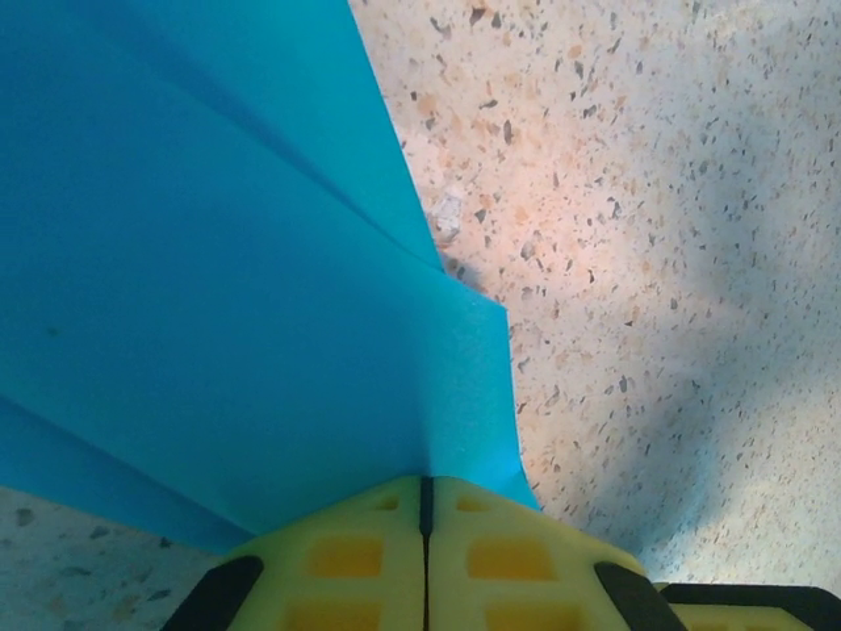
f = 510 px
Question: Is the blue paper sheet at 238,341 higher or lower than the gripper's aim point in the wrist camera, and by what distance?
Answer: 40 mm up

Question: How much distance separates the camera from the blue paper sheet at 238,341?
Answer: 65 mm

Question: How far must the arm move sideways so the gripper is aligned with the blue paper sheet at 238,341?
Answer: 24 mm left

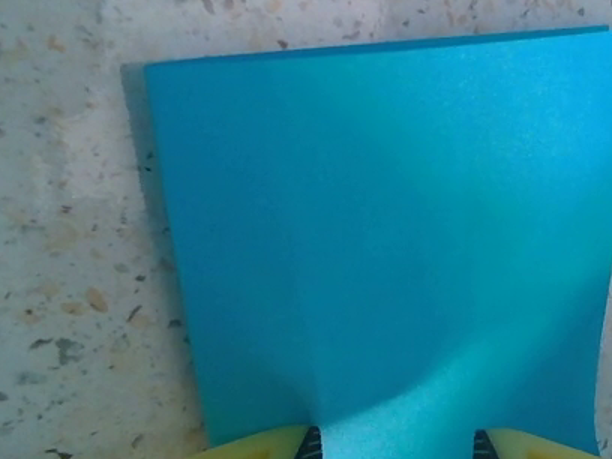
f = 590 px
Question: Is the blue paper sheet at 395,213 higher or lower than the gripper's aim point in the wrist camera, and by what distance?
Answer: 34 mm up

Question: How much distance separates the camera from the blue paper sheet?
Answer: 93 mm

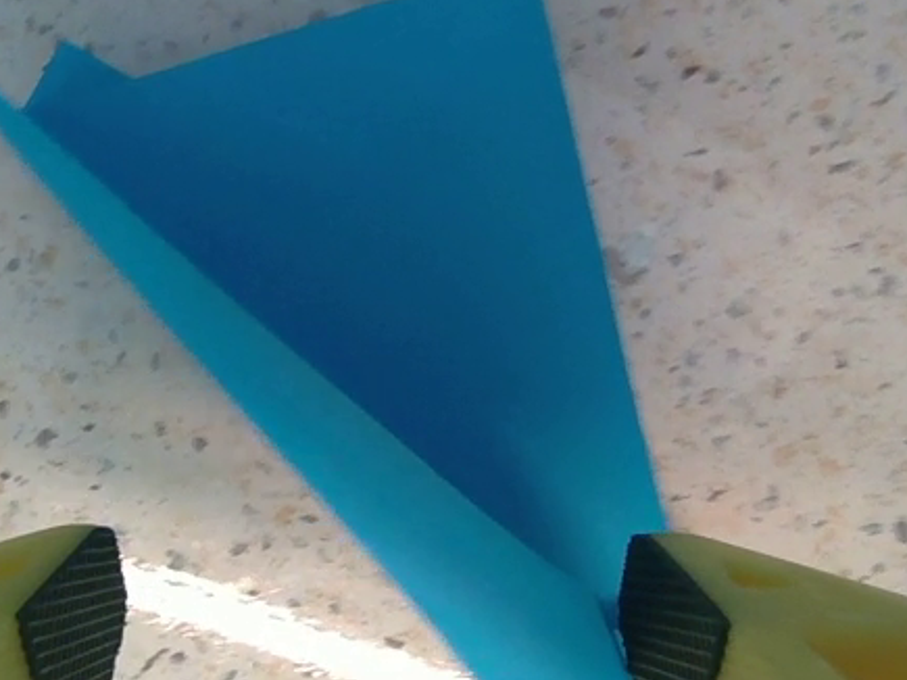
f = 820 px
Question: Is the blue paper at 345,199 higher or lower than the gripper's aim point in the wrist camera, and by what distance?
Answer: 24 mm up

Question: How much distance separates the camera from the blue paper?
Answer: 129 mm

